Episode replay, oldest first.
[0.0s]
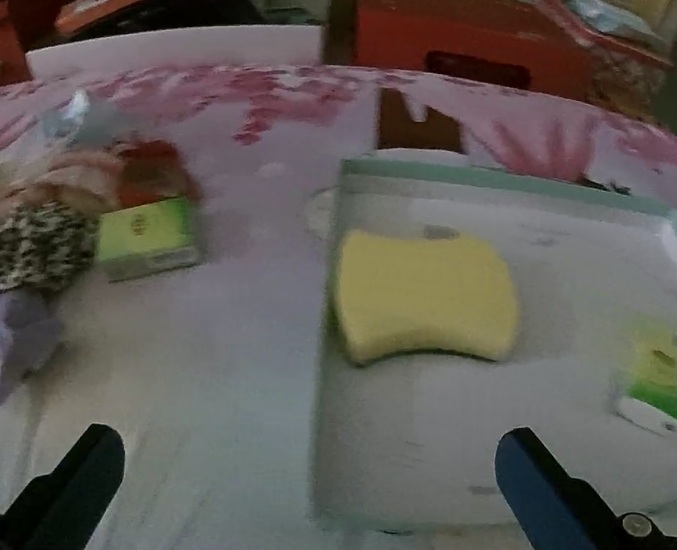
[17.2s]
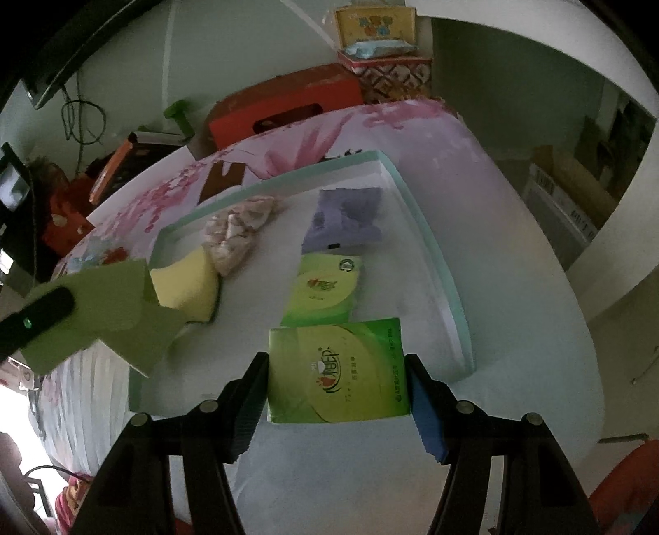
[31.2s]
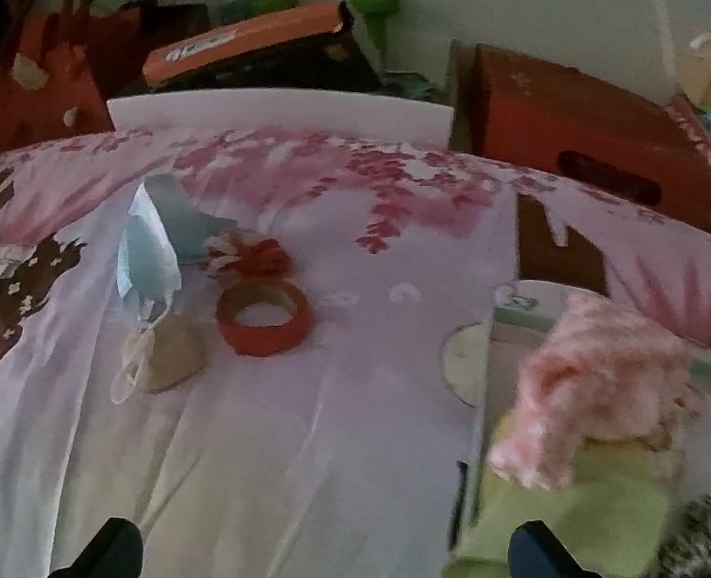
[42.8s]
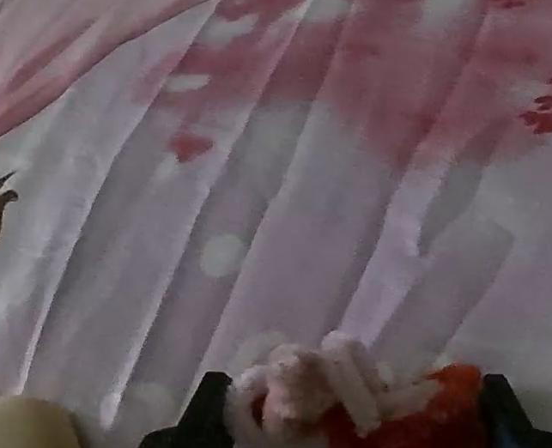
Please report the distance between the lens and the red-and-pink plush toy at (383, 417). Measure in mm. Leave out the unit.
98
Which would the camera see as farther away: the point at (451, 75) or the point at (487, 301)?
point at (451, 75)
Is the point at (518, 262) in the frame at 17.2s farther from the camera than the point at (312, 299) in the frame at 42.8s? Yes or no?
yes
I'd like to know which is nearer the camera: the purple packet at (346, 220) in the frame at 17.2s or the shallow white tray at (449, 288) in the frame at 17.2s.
shallow white tray
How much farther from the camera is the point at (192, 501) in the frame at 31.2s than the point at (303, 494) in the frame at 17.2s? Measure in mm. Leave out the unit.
58
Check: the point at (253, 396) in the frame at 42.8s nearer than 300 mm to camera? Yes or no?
yes
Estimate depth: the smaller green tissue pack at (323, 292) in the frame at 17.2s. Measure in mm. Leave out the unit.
176
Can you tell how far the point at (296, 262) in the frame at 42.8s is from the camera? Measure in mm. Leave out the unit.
146
